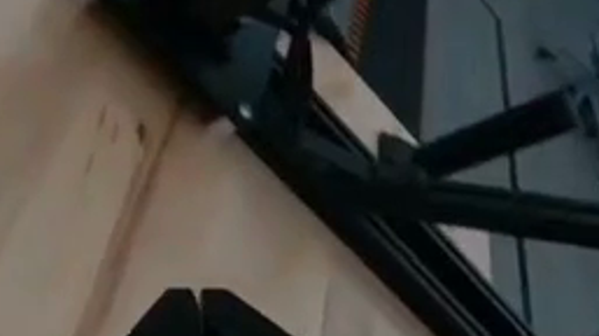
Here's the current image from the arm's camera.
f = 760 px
From the camera's viewpoint, the farther of point (399, 29) and point (182, 220) is point (399, 29).
Between point (29, 180) and point (381, 141), the lens is nearest to point (29, 180).
The camera sees point (294, 192) at a depth of 47.7 cm.
Seen from the camera, point (523, 204) lies at a depth of 46.7 cm.
From the viewpoint of this photo, point (381, 22) is 338.4 cm away.
